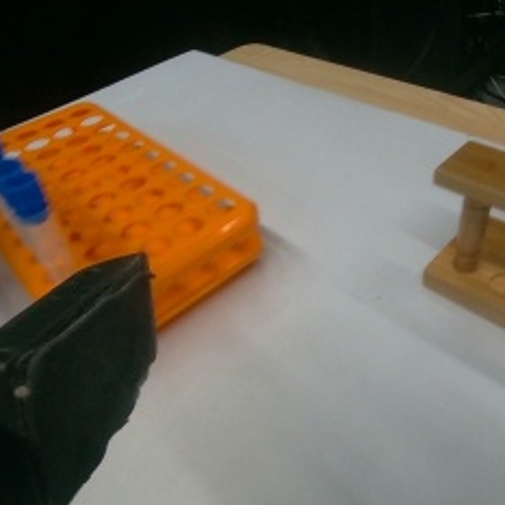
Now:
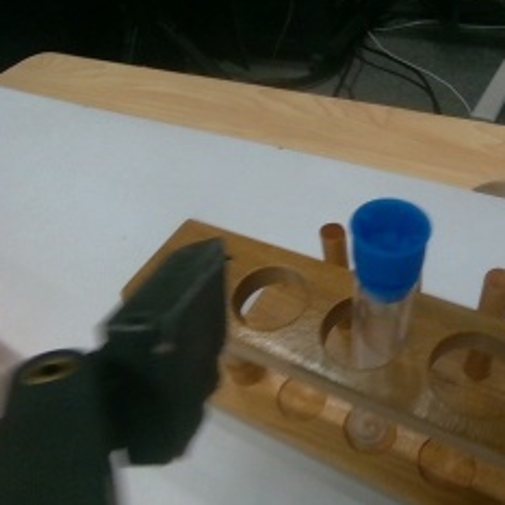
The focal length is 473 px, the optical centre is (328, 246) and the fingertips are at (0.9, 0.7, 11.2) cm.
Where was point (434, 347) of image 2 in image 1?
out of view
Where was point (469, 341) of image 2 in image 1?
out of view
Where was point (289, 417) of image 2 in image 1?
[498, 296]
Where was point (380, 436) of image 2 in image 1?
out of view
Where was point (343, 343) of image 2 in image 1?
out of view
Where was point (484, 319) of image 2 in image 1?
out of view
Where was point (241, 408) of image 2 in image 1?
[461, 286]
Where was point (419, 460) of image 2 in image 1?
out of view
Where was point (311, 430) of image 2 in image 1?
out of view
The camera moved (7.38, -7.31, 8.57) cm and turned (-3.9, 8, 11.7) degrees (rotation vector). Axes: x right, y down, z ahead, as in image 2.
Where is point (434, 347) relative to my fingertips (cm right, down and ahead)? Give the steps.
In image 1: out of view, so can't triangulate
Estimated depth ≈ 11.9 cm
Right of the camera = (x − centre x) × depth ÷ focal length = (434 − 328) × 11.9 ÷ 473 = 2.7 cm
Down from the camera = (y − centre y) × depth ÷ focal length = (347 − 246) × 11.9 ÷ 473 = 2.5 cm
Offset = (right, down, depth) − fingertips = (2.7, 2.5, 11.9) − (0.9, 0.7, 11.2) = (1.8, 1.8, 0.7) cm
Between the fingers? no
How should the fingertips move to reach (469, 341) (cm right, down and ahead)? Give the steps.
In image 1: out of view, so can't triangulate
Estimated depth ≈ 12.3 cm
Right of the camera = (x − centre x) × depth ÷ focal length = (469 − 328) × 12.3 ÷ 473 = 3.7 cm
Down from the camera = (y − centre y) × depth ÷ focal length = (341 − 246) × 12.3 ÷ 473 = 2.5 cm
Offset = (right, down, depth) − fingertips = (3.7, 2.5, 12.3) − (0.9, 0.7, 11.2) = (2.8, 1.8, 1.1) cm
Between the fingers? no
